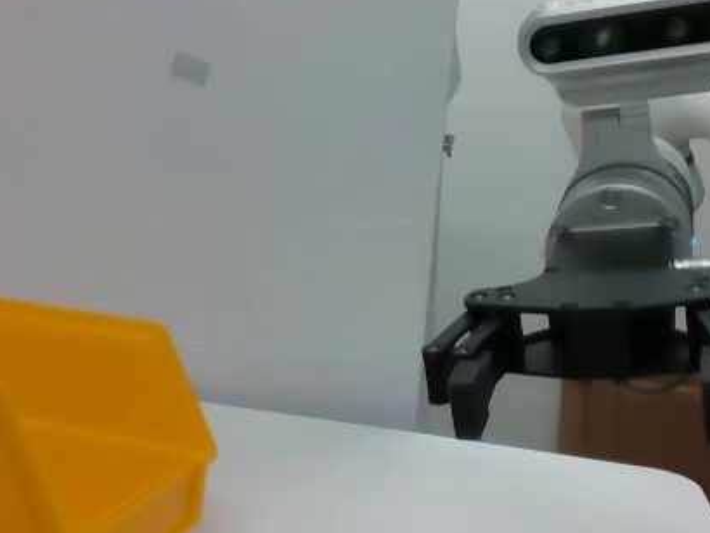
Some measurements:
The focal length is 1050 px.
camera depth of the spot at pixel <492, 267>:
271.5 cm
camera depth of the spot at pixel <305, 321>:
83.7 cm
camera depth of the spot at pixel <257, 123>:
81.7 cm
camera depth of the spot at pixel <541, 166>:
266.8 cm
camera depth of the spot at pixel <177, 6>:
80.9 cm
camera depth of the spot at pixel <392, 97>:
80.5 cm
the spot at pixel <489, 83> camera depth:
263.9 cm
